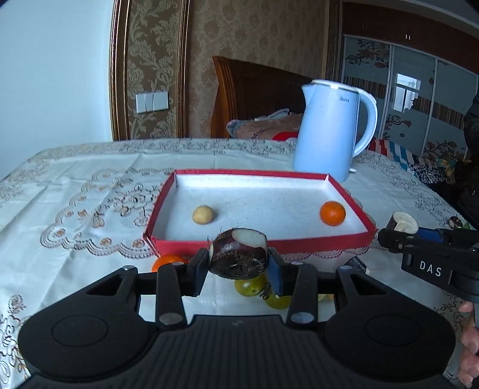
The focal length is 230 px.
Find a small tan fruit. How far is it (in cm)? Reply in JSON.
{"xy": [202, 214], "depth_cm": 32.0}
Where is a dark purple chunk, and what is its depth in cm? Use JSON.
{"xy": [239, 251], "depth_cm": 12.7}
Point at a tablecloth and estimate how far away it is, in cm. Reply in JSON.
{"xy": [75, 191], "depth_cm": 38.6}
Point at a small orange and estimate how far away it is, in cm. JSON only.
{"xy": [333, 213], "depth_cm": 33.1}
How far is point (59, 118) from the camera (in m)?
0.704
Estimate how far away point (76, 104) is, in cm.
72.8
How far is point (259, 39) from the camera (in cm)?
137.6
